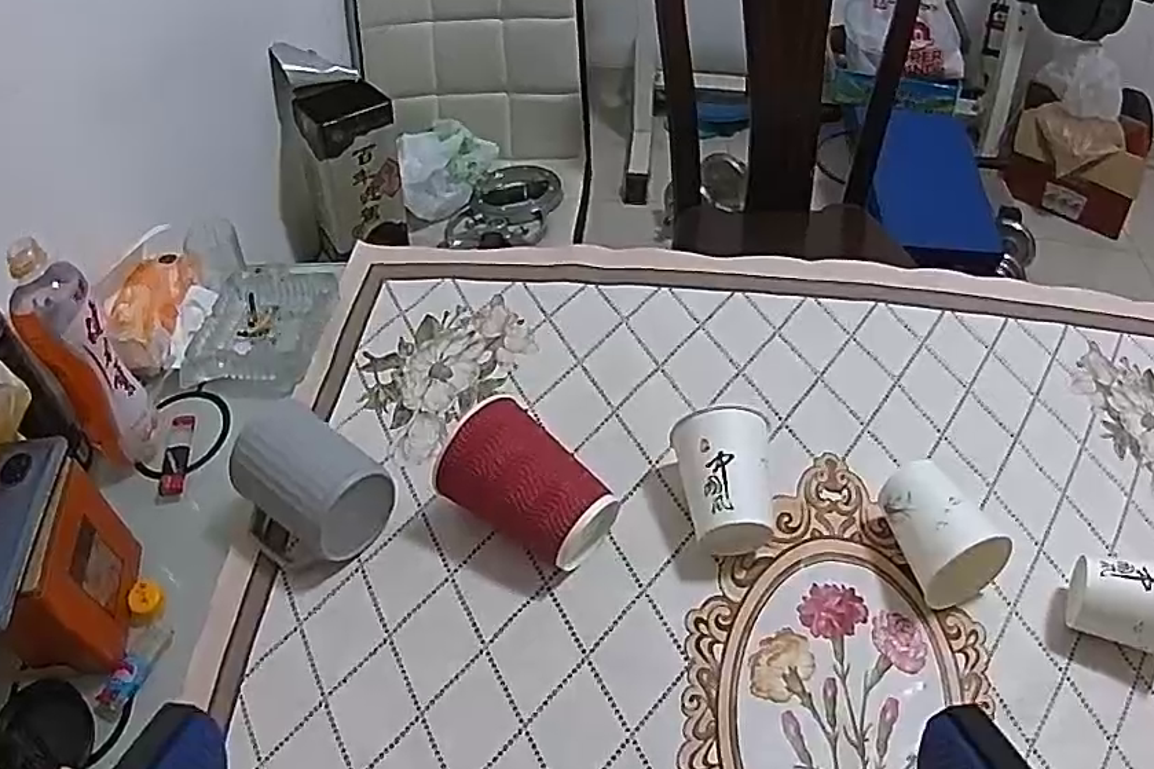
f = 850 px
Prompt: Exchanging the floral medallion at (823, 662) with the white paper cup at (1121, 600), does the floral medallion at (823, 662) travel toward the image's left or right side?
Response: right

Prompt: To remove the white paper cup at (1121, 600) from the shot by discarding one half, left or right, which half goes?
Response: right

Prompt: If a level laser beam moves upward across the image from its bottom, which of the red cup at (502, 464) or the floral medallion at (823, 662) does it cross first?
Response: the floral medallion

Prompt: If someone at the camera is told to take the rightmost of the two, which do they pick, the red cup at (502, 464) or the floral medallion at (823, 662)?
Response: the floral medallion

